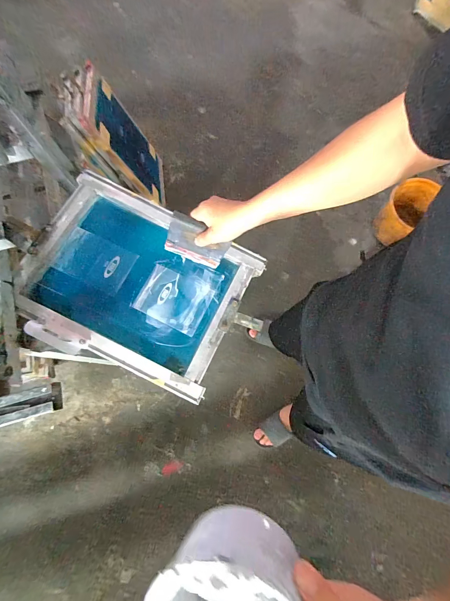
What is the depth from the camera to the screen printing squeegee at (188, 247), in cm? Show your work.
Edges: (168, 228), (225, 253)
Physical size across the view ≈ 12.7 cm
Size in pixels = sqrt((225 - 168)^2 + (253 - 228)^2) = 62 px
Focal length ≈ 300 px
Depth = focal length * physical size / size in pixels = 300 * 12.7 / 62 = 61.5 cm
